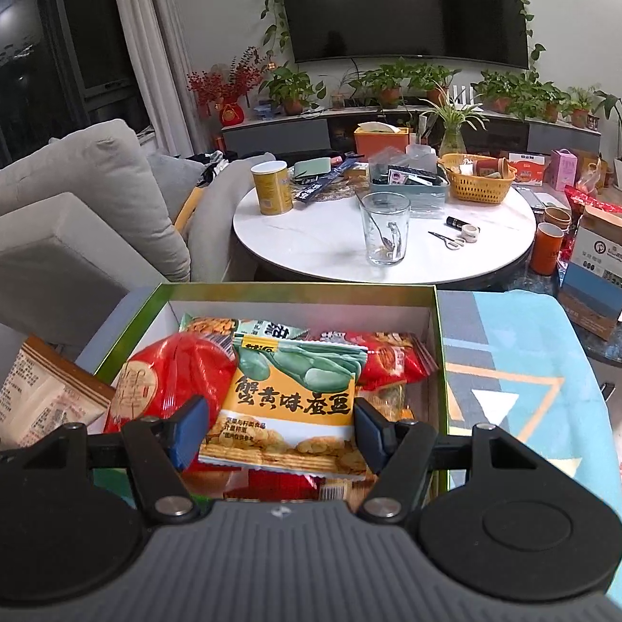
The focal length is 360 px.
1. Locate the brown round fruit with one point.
Not in frame
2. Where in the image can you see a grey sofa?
x=49, y=230
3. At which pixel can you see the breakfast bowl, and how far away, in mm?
Not in this picture
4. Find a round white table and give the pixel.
x=322, y=249
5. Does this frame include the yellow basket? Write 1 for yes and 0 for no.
1
